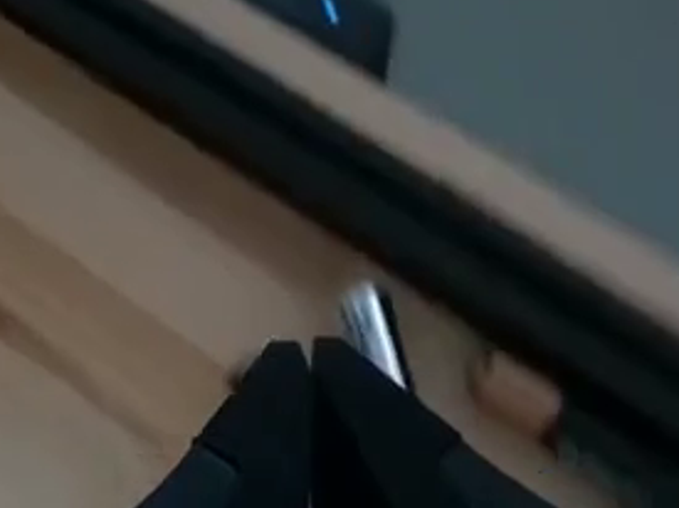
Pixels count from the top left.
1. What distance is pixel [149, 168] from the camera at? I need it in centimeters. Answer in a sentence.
Pixel [149, 168] appears at a camera distance of 20.1 centimeters.
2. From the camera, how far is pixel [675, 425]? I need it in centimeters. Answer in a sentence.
The camera sees pixel [675, 425] at a depth of 17.3 centimeters.
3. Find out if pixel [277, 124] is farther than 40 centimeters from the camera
no
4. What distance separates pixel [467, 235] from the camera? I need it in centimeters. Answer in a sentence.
In this image, the depth of pixel [467, 235] is roughly 18.1 centimeters.
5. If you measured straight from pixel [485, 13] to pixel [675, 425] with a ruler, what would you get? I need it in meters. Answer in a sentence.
The vector from pixel [485, 13] to pixel [675, 425] has a length of 1.114 meters.
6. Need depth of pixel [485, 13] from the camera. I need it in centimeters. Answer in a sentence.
The estimated depth of pixel [485, 13] from the camera is 120.9 centimeters.
